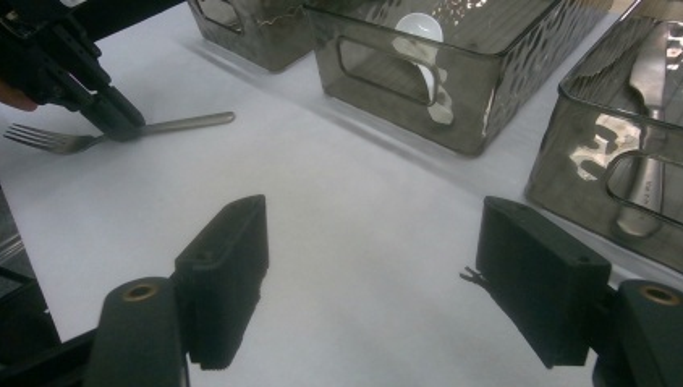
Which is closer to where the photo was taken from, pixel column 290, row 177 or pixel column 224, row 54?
pixel column 290, row 177
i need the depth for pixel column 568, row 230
0.196 m
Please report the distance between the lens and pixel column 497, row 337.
0.168 m
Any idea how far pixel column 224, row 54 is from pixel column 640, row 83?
0.379 m
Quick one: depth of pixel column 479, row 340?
0.168 m
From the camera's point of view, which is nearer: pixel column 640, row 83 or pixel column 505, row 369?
pixel column 505, row 369
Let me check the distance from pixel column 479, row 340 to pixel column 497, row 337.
0.009 m
